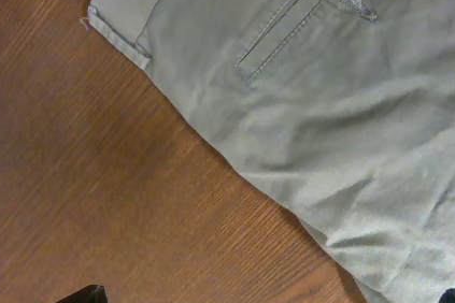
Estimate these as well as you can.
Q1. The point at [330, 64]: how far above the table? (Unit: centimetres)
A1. 2.2 centimetres.

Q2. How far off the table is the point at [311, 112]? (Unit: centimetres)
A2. 2.2 centimetres.

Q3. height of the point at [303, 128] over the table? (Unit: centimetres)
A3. 2.2 centimetres.

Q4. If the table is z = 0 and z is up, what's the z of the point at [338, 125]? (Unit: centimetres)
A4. 2.4 centimetres.

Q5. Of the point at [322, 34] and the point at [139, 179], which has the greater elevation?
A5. The point at [322, 34].

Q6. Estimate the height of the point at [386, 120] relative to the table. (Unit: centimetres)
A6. 2.7 centimetres.

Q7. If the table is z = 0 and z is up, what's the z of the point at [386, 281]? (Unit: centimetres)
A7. 2.6 centimetres.

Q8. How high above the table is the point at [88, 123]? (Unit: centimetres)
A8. 0.0 centimetres.

